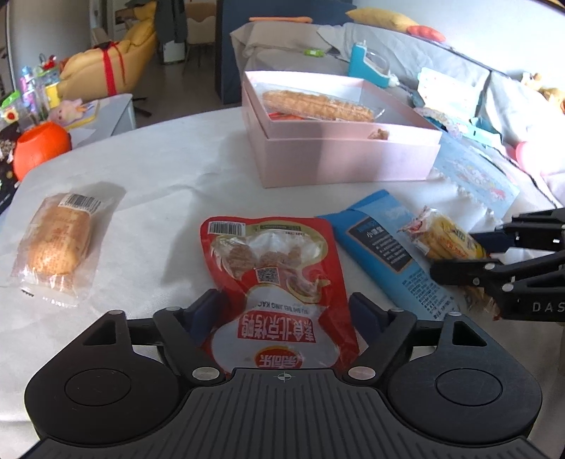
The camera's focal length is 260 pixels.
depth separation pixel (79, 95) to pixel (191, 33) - 41 inches
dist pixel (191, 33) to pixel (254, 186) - 117 inches
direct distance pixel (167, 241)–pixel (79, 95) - 66 inches
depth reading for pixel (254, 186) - 9 inches
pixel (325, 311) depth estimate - 5 inches
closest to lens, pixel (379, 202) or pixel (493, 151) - Pixel (379, 202)
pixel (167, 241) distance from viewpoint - 7 inches
